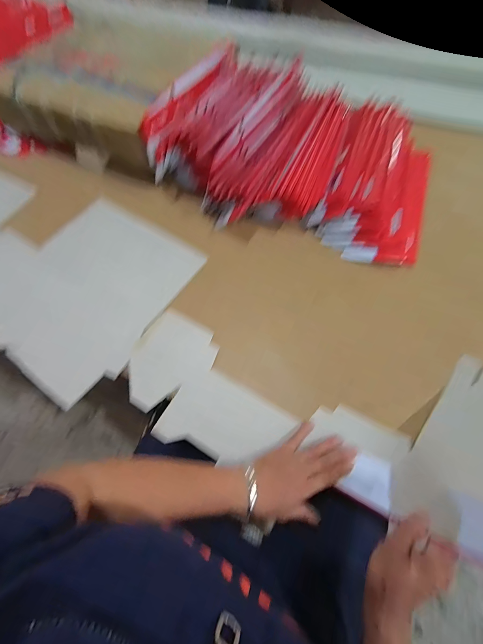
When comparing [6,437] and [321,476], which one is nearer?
[321,476]

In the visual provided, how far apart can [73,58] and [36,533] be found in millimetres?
1006

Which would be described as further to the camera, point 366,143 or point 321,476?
point 366,143

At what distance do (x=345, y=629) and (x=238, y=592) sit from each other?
22.3 centimetres

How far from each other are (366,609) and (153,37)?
1.29 meters

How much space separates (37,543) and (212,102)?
76.0cm

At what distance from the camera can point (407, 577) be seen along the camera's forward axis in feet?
0.97

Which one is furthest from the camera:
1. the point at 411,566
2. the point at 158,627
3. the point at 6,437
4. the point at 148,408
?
the point at 6,437

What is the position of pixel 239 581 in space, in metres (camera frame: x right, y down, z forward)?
(-0.002, 0.215, 0.237)

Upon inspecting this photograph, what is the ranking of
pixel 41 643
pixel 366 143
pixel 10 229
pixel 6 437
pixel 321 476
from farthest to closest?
pixel 6 437
pixel 10 229
pixel 366 143
pixel 321 476
pixel 41 643

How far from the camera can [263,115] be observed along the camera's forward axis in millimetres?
614

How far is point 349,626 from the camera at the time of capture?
34.0 cm

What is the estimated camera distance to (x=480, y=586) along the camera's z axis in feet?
2.94

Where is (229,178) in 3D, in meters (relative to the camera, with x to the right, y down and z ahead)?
(-0.024, -0.289, 0.576)

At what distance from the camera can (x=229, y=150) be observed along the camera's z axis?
58.4 cm

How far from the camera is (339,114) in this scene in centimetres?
66.7

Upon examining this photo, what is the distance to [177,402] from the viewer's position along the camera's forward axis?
472 millimetres

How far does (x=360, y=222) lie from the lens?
550mm

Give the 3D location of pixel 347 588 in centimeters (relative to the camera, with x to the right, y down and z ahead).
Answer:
(13.4, 33.8, 36.2)

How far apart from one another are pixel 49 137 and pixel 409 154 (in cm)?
90.8

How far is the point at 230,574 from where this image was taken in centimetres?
23.7

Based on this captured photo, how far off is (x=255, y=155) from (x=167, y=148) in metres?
0.18

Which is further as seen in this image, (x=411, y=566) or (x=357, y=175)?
(x=357, y=175)
